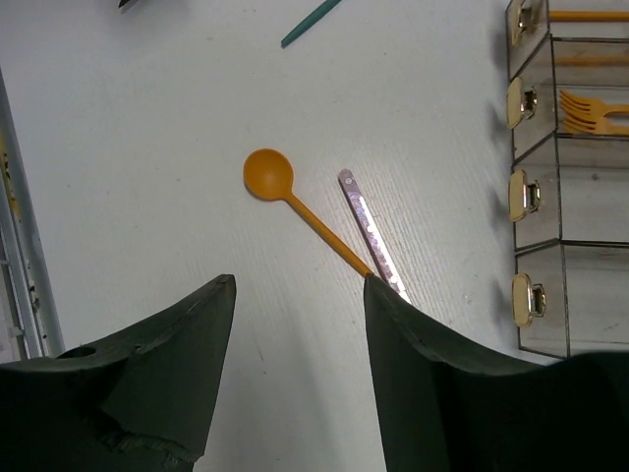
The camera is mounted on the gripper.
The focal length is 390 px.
camera-to-surface at (376, 36) minus camera-to-surface at (162, 392), in inches? Reply in plain English.

Measured from the camera, the surface at (376, 36) sits behind the surface at (162, 392) by 11.2 inches.

What distance separates the surface at (564, 128) from the camera, in inches? Reply in plain English.

The photo places the surface at (564, 128) at a depth of 13.2 inches.

how far away is the surface at (176, 46) from the surface at (38, 279)
(Unit: inches) Reply in plain English.

A string stretched from the surface at (38, 279) to the surface at (176, 46) would measure 9.9 inches.

What's the distance to the surface at (43, 139) from the camera position, in inches? Reply in plain English.

From where the picture was taken, the surface at (43, 139) is about 14.2 inches away.

I'd like the distance from the camera to the surface at (176, 46). (Unit: inches) Reply in plain English.

The surface at (176, 46) appears at a camera distance of 14.6 inches.

is the surface at (46, 134) closer than 27 inches to the camera

Yes

